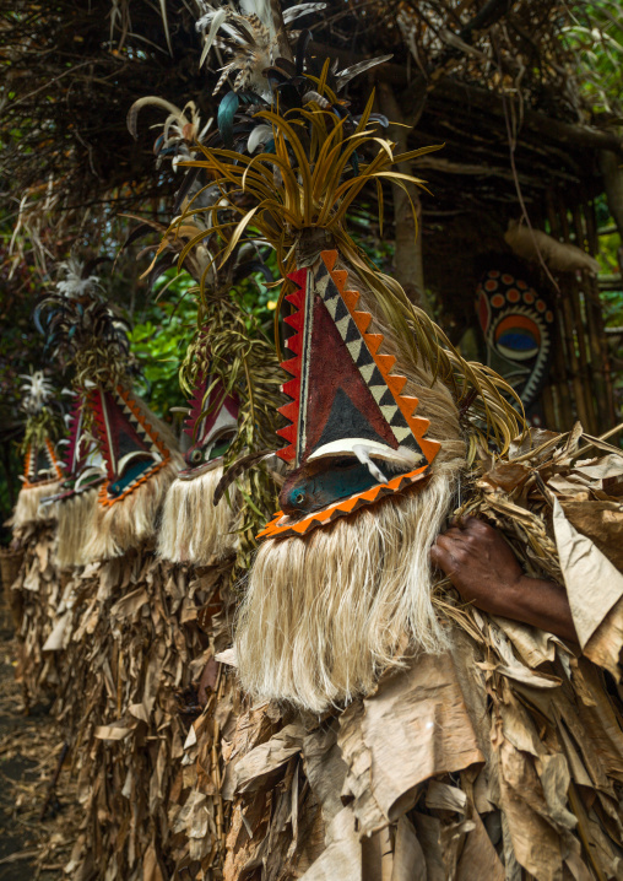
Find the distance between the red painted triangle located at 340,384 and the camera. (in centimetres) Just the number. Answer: 120.7
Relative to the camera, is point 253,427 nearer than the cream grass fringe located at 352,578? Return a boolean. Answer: false
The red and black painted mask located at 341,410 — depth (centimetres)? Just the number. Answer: 120.3
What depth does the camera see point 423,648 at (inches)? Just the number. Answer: 42.3
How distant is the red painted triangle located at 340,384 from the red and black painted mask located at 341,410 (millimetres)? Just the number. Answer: 39
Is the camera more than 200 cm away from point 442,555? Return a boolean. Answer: false
